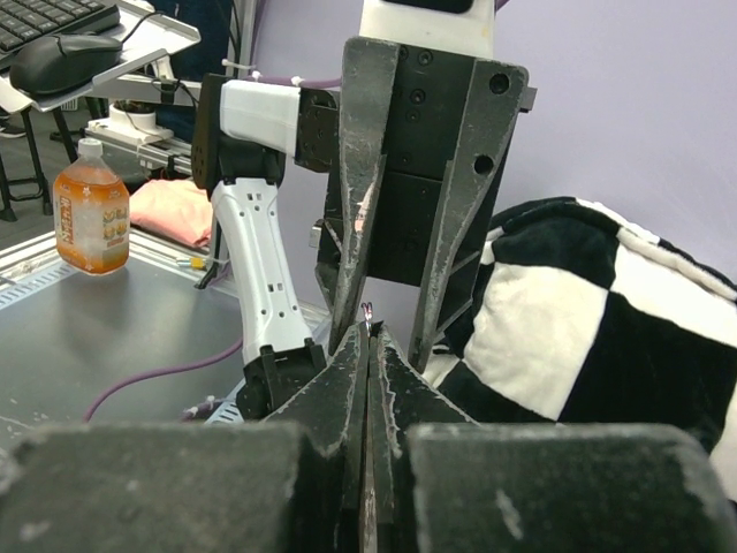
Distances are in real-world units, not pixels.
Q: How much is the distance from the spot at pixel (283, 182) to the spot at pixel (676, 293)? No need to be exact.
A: ~55cm
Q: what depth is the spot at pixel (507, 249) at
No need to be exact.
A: ~60cm
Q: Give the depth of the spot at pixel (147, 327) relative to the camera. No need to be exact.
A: ~70cm
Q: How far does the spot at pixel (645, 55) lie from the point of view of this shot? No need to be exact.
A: ~57cm
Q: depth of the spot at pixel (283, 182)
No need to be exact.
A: ~77cm
